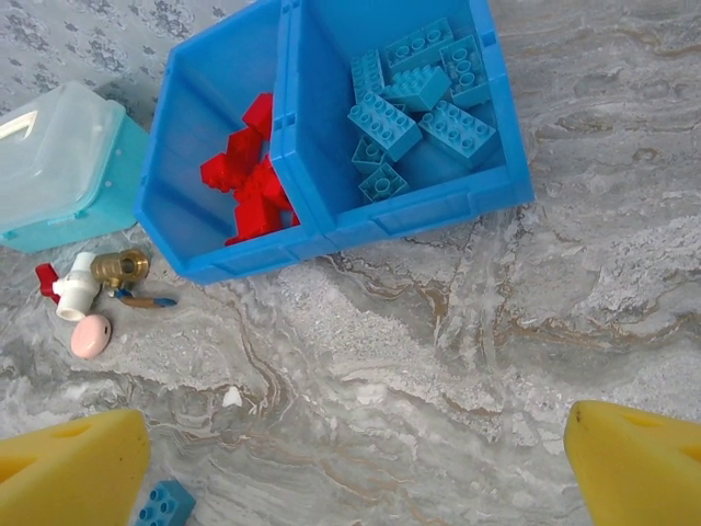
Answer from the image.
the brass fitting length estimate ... 0.064 m
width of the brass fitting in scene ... 0.040 m
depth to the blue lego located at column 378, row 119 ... 0.363 m
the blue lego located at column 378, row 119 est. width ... 0.031 m
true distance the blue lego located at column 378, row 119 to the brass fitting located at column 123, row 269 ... 0.327 m
